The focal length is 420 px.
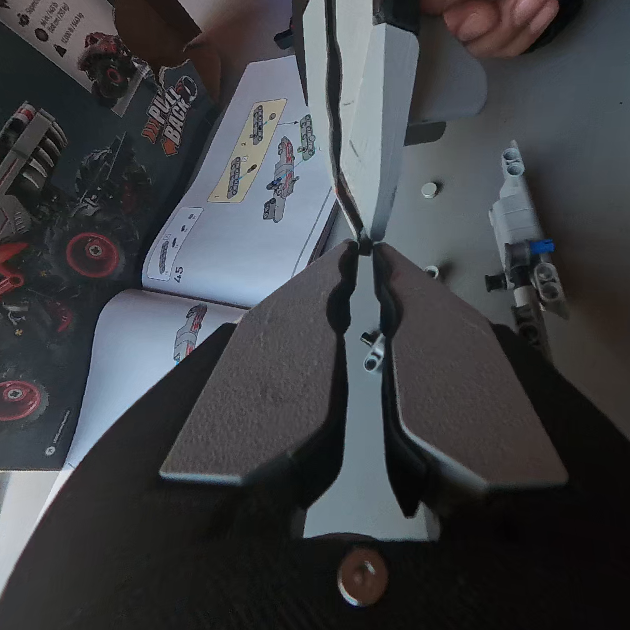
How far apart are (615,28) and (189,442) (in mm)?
256

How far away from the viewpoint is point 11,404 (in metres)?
0.24

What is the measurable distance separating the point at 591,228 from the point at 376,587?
16.6cm

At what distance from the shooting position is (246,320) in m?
0.10

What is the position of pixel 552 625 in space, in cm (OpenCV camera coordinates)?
(2.6, 3.4, 4.6)

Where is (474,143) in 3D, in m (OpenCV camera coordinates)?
(0.083, -0.089, 0.199)

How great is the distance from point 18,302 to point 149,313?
0.199ft

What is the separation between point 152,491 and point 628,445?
0.249ft

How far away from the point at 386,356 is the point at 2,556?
29.0 cm

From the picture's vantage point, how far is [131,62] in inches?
10.35

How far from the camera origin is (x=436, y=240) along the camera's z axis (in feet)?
0.64

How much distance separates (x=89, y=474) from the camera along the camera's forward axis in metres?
0.07

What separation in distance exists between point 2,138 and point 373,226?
197 mm

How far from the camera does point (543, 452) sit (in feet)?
0.22

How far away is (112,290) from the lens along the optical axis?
0.28 meters

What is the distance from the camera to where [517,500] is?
61 millimetres

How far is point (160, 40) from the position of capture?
32.3 cm

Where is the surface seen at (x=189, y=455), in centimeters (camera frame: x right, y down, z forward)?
(-1.9, 2.2, 7.3)
